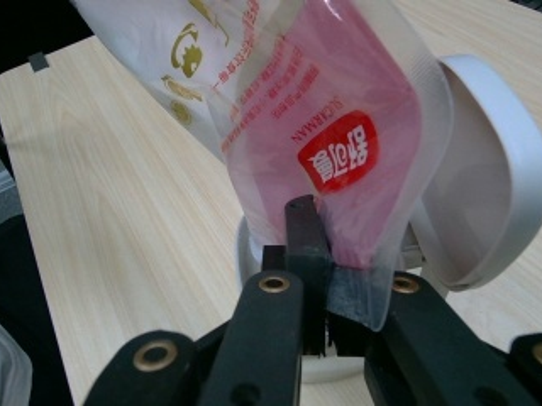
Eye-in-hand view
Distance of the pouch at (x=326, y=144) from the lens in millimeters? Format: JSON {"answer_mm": 102}
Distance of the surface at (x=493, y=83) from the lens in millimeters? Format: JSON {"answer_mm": 104}
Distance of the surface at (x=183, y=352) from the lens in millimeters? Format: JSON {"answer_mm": 59}
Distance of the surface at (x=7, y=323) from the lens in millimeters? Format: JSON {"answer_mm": 374}
